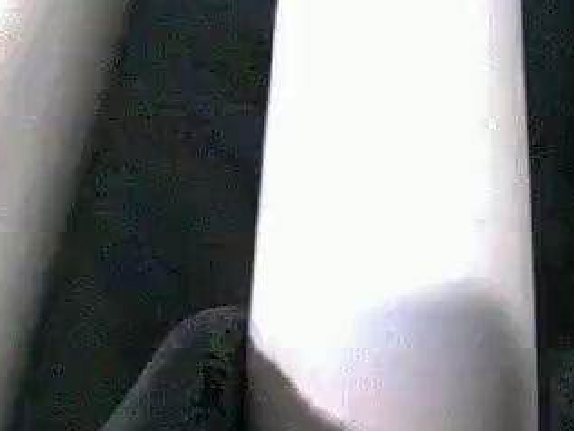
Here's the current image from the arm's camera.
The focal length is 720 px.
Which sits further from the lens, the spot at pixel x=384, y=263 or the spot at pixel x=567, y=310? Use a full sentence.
Between the spot at pixel x=567, y=310 and the spot at pixel x=384, y=263, the object deeper in the scene is the spot at pixel x=567, y=310.
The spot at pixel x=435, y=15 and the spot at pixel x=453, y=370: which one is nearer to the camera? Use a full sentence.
Between the spot at pixel x=435, y=15 and the spot at pixel x=453, y=370, the one that comes first in depth is the spot at pixel x=453, y=370.
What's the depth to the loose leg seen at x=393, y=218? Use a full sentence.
Looking through the camera, the loose leg seen at x=393, y=218 is about 9.2 cm away.
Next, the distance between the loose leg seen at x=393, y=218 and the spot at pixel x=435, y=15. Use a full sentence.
The distance from the loose leg seen at x=393, y=218 to the spot at pixel x=435, y=15 is 3.3 cm.
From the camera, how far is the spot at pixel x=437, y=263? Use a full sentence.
Seen from the camera, the spot at pixel x=437, y=263 lies at a depth of 8.9 cm.
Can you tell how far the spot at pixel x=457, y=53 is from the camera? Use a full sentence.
The distance from the camera to the spot at pixel x=457, y=53 is 10.1 cm.
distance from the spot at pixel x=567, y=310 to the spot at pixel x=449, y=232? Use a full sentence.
Going straight from the spot at pixel x=567, y=310 to the spot at pixel x=449, y=232 covers 8.6 cm.
